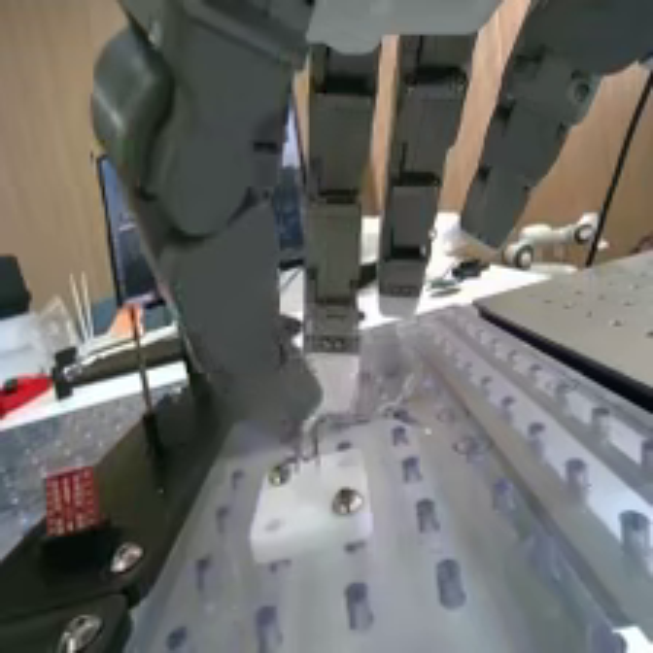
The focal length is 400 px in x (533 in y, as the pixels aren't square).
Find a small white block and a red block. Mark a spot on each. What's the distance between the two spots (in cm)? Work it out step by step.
Small white block: at (295, 517), depth ~ 12.9 cm
Red block: at (71, 494), depth ~ 14.4 cm
Offset in the image plane ~ 8.3 cm
Depth offset = 14.4 - 12.9 = 1.5 cm
Total distance = sqrt(offset in the image plane**2 + depth offset**2) = sqrt(8.3**2 + 1.5**2) = 8.4 cm
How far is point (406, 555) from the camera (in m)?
0.114
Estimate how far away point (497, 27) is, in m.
2.336
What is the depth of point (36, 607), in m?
0.119
